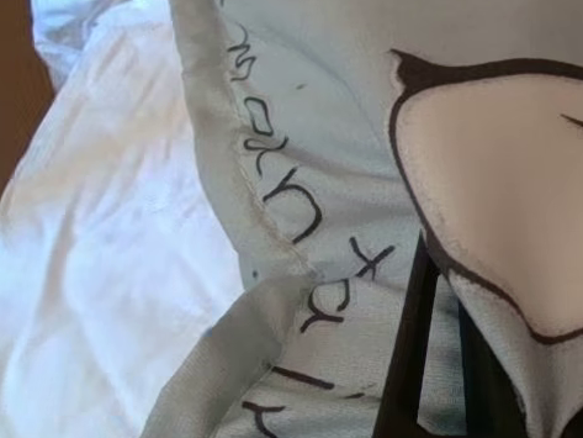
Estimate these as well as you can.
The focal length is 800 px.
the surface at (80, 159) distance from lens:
36.9 in
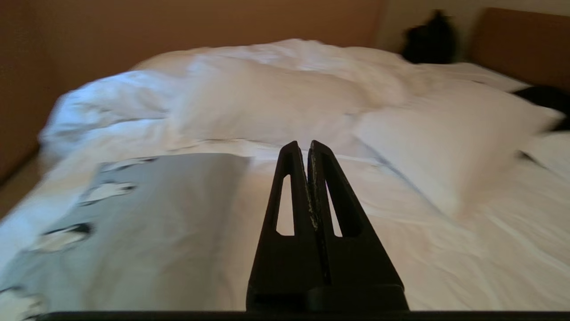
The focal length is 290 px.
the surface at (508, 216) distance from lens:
29.7 in
